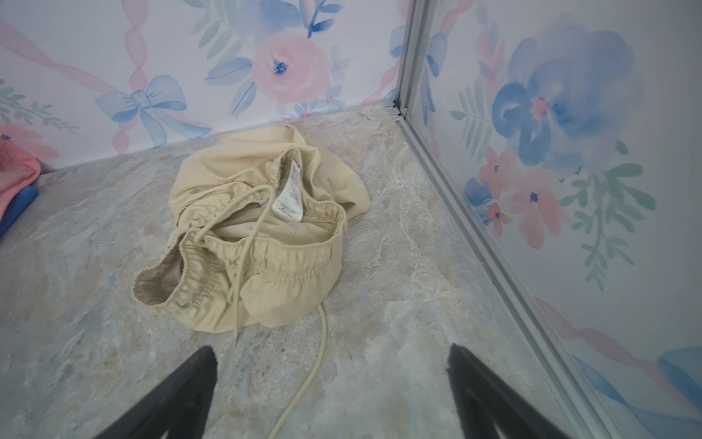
The distance separating the white tag seen at x=286, y=207 from the fingertips is 22.9 centimetres.
The distance separating the cloth seen at x=220, y=293 from the fingertips is 23.3 centimetres.
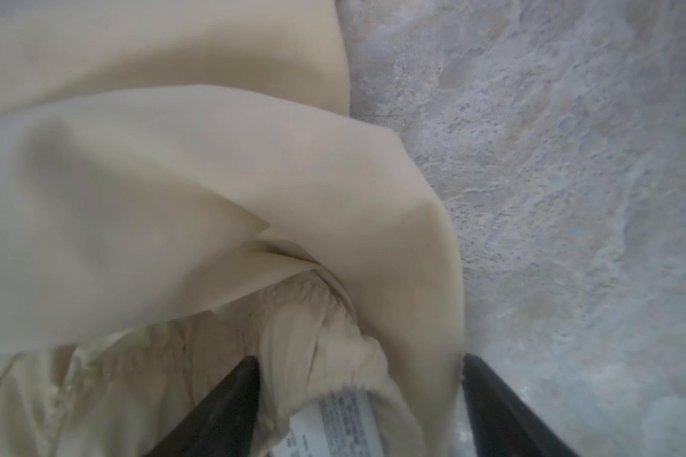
The distance separating the white tag seen at x=332, y=429 from the fingertips is 1.8 centimetres.
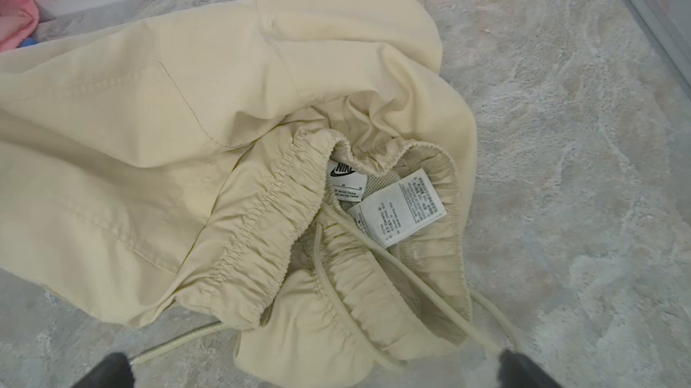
The distance separating the white tag seen at x=404, y=207 from the fingertips is 19.0 centimetres.
